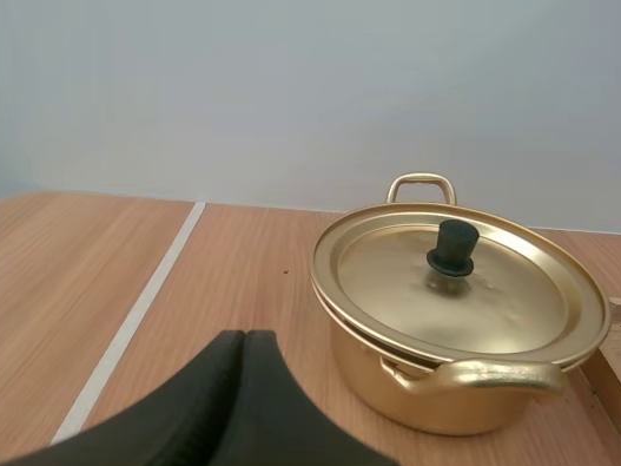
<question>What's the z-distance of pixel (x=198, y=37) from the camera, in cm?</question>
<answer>about 41.3 cm</answer>
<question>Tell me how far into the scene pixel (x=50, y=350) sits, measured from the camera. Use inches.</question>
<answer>about 11.9 in</answer>
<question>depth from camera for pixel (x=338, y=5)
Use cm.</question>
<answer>about 39.1 cm</answer>
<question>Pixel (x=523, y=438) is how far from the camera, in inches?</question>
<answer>about 10.5 in</answer>
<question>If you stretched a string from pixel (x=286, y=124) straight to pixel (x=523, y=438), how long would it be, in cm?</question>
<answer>about 32.7 cm</answer>
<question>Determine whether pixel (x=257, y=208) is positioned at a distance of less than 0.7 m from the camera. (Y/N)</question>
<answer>Y</answer>
